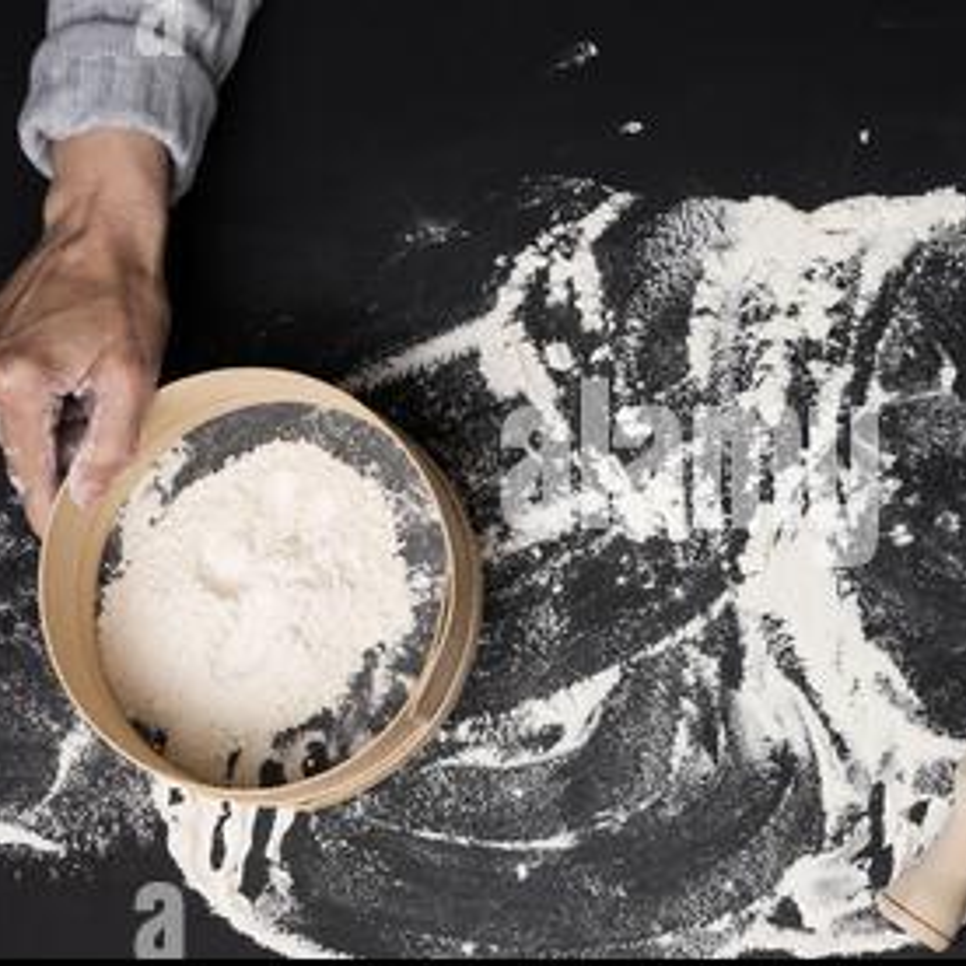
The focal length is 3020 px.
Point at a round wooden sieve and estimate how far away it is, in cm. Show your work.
Location: (89, 558)
Edges: (54, 512), (463, 680)
Size in pixels = √((463 - 54)² + (680 - 512)²) = 442 px
Actual size ≈ 19.8 cm
Depth = focal length · actual size / size in pixels = 3020 · 19.8 / 442 = 135.3 cm
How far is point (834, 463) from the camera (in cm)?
140.7
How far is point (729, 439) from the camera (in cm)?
141.2
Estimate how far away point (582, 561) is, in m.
1.41
